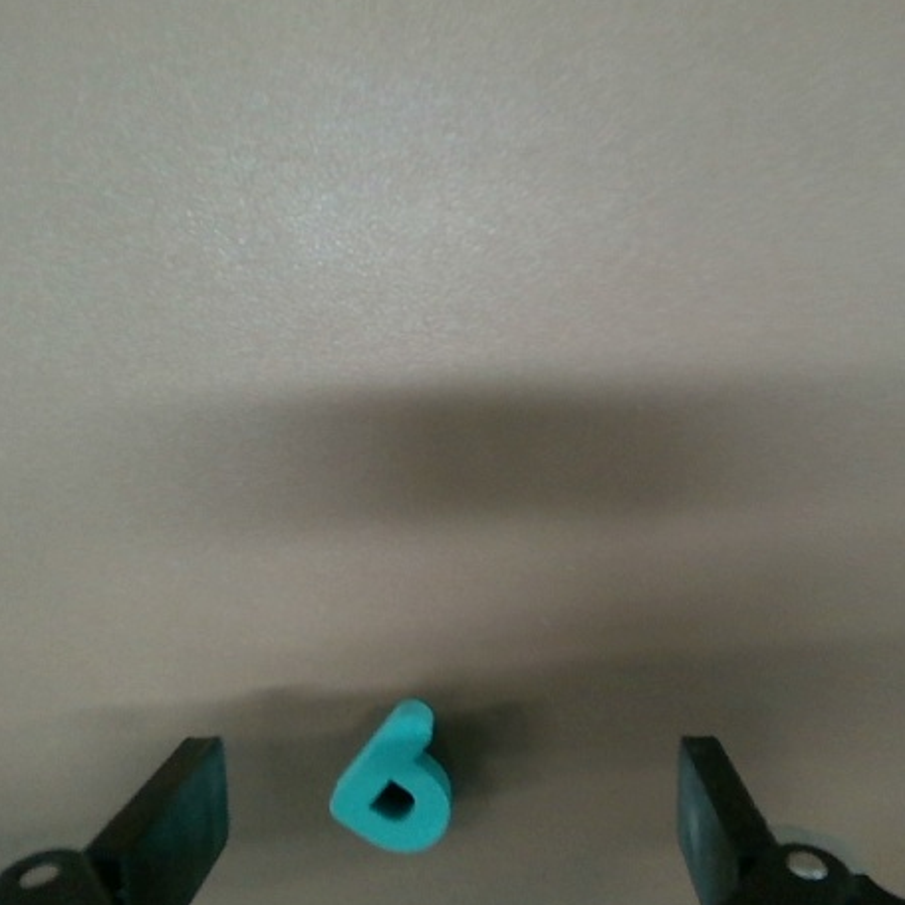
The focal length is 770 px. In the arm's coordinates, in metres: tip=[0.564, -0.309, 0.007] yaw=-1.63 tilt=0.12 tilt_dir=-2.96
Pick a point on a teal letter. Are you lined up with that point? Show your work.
Teal letter: pixel (395, 792)
Spot straight below the gripper: (456, 710)
Offset right in the image ≈ -0.015 m
Offset up in the image ≈ -0.019 m
Image right, in the arm's axes = (cos(yaw), sin(yaw)) = (cos(-1.63), sin(-1.63)) = (-0.059, -0.998)
Image up, in the arm's axes = (-sin(yaw), cos(yaw)) = (0.998, -0.059)
Move = offset right * image right + offset up * image up = -0.015 * (-0.059, -0.998) + (-0.019) * (0.998, -0.059) = (-0.018, 0.016) m
New position = tip + move = (0.564, -0.309) + (-0.018, 0.016) = (0.546, -0.293) m
Length of the move = sqrt((-0.018)^2 + 0.016^2) = 0.024 m
Lined up (within 0.02 m)? 0.024 >= 0.02, so no
